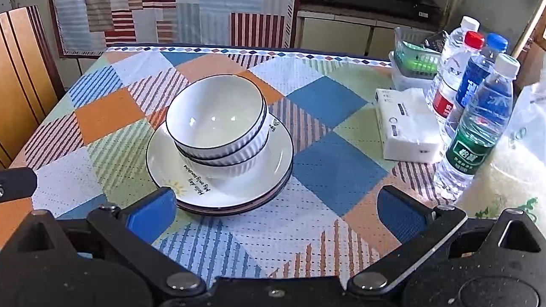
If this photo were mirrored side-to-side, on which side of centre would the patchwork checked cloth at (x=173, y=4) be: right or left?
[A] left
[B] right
B

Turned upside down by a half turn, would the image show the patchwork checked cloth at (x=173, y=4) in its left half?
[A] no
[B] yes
A

